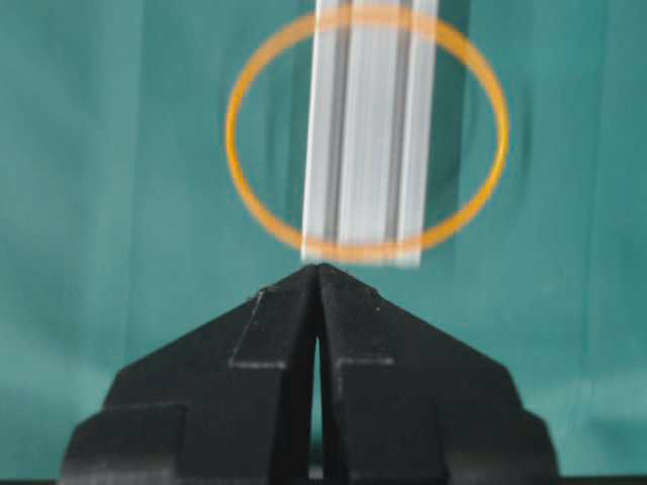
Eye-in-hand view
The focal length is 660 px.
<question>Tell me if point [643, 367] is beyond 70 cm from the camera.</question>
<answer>no</answer>
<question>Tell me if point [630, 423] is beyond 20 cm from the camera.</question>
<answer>yes</answer>
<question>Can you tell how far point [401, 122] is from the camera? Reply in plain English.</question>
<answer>Point [401, 122] sits about 31.9 cm away.</answer>
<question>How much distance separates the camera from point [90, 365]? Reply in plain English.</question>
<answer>Depth: 36.3 cm.</answer>
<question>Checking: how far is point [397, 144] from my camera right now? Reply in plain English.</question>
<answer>The camera is 32.0 cm from point [397, 144].</answer>
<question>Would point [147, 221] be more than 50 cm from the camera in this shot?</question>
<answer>no</answer>
